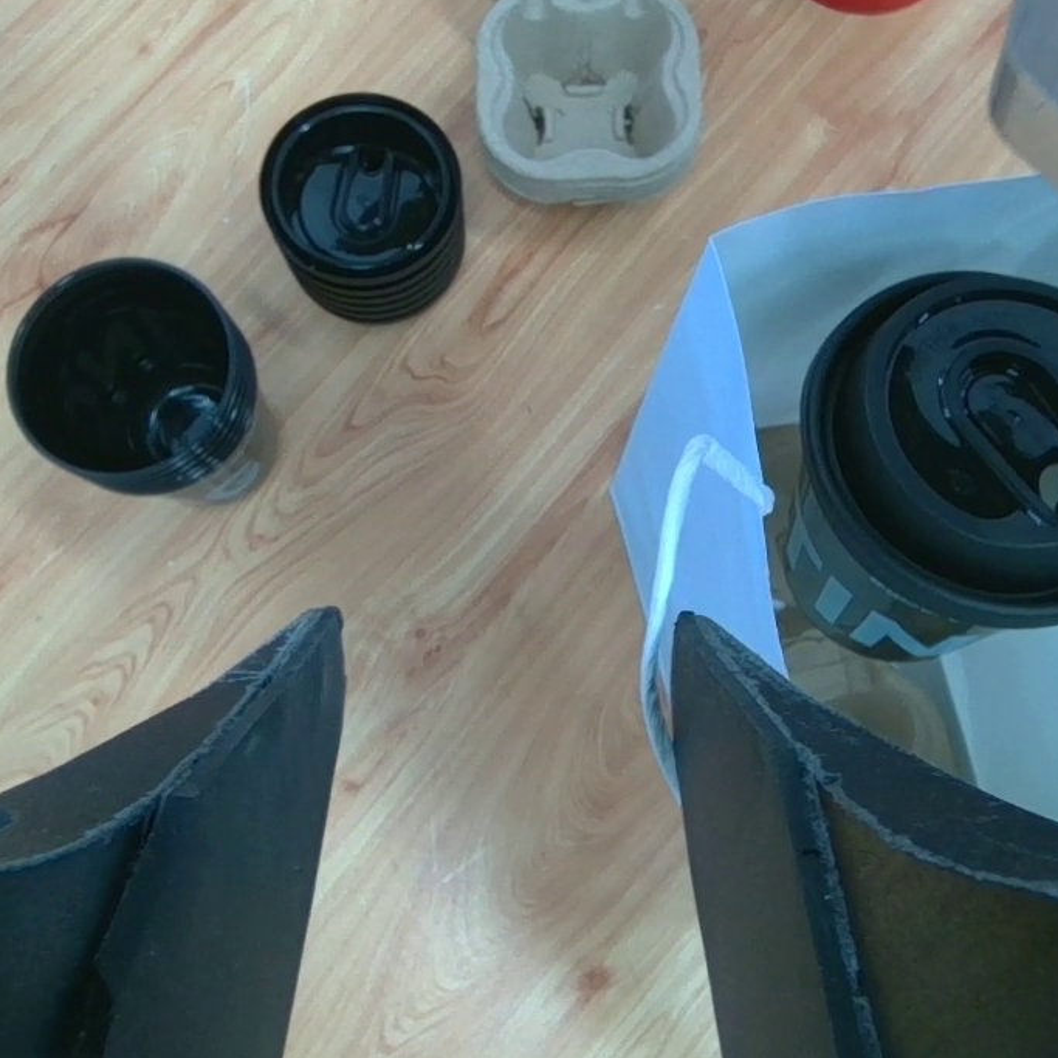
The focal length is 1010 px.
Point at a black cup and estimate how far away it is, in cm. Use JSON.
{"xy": [133, 398], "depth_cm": 45.6}
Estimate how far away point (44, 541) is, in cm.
49.9
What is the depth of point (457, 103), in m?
0.539
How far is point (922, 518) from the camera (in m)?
0.219
